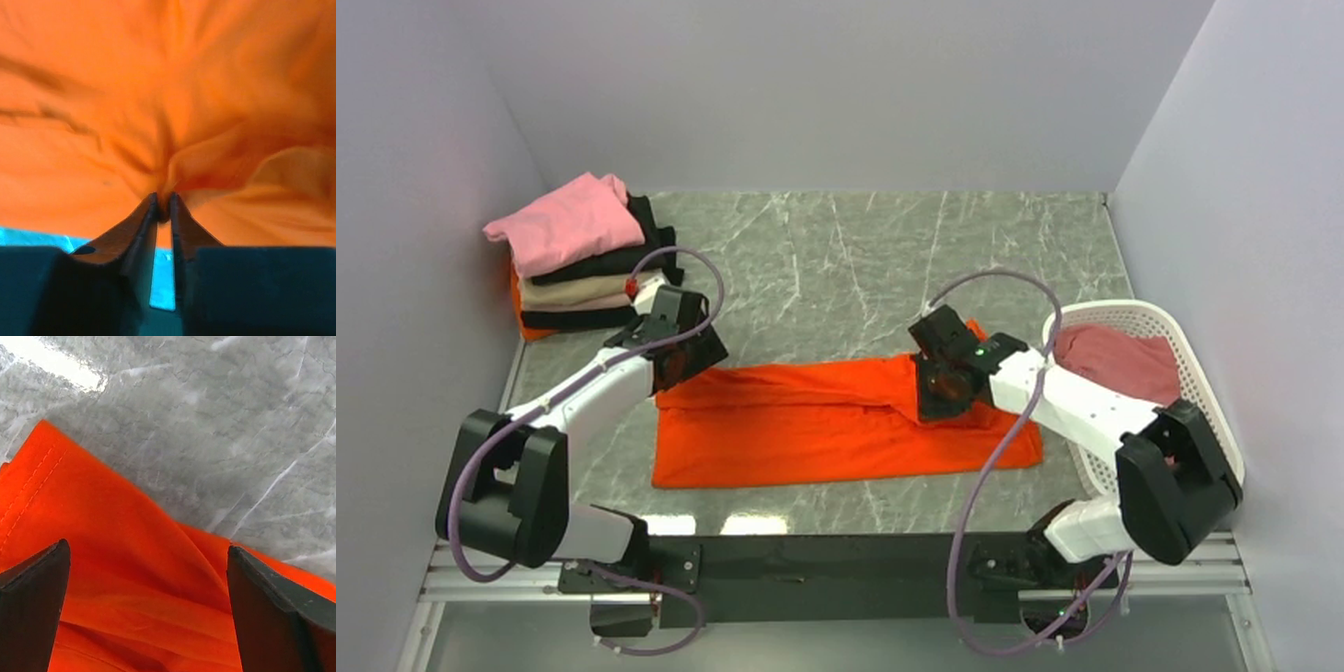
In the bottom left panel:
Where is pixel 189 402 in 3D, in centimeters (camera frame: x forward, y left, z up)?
(18.5, -1.1, 5.2)

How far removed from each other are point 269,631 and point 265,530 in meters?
0.126

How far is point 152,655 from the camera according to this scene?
206mm

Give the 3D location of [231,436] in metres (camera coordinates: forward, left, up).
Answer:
(0.194, -0.034, 0.036)

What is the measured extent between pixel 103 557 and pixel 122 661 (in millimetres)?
64

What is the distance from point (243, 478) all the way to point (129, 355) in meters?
0.088

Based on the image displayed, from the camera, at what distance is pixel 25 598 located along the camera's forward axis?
0.335ft

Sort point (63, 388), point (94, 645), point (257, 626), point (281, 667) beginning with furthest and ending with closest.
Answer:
1. point (94, 645)
2. point (63, 388)
3. point (257, 626)
4. point (281, 667)

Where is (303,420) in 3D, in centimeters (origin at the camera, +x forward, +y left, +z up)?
(20.1, -7.5, 4.7)

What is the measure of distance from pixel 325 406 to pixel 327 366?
0.069ft

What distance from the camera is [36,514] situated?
6.85 inches

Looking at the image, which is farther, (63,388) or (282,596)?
(63,388)

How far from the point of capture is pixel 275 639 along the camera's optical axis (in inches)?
3.40

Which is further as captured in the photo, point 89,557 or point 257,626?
point 89,557

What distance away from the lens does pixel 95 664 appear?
197 millimetres

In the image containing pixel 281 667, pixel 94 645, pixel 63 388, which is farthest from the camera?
pixel 94 645

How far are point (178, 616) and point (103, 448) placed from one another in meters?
0.097

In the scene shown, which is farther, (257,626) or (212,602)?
(212,602)

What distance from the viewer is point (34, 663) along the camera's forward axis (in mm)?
110

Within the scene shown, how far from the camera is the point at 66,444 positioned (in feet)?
0.568

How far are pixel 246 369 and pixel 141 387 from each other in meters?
0.056

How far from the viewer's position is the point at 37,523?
175 millimetres

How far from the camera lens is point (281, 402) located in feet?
0.644
